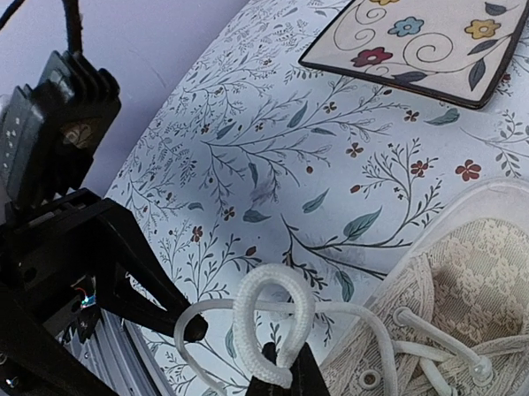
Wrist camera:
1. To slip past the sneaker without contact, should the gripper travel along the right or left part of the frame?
left
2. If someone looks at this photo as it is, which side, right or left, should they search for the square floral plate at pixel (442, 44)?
right
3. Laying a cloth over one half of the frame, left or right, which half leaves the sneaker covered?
right
